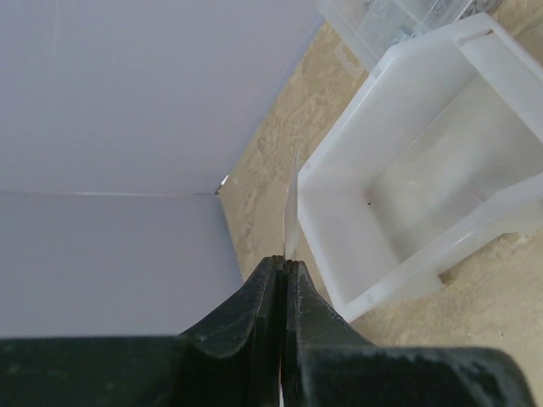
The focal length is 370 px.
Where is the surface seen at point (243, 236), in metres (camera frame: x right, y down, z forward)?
(-0.039, 0.049, 0.545)

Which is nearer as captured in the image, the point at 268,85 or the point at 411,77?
the point at 411,77

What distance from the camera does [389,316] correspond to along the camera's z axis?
1.030ft

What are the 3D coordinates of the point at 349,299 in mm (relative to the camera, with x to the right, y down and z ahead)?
(54, 67, 252)

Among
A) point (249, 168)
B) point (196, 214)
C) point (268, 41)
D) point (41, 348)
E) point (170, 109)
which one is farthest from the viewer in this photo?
point (196, 214)

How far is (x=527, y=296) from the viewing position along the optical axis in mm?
217

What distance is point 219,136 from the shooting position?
0.516 m

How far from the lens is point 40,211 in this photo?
0.511m

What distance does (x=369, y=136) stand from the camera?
0.269 meters

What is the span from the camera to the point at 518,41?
0.221 m

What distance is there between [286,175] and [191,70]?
0.158 meters

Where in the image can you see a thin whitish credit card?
(291, 203)

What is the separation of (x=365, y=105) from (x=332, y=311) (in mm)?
184

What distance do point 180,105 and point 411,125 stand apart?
28.3cm

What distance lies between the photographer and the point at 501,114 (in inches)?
8.99

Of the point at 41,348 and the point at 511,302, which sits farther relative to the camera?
the point at 511,302

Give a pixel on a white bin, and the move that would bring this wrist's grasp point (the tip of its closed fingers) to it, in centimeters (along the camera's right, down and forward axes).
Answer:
(449, 169), offset (12.6, -5.1, 11.4)

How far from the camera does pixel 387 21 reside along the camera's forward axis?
0.275 meters

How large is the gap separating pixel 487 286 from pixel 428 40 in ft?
0.548
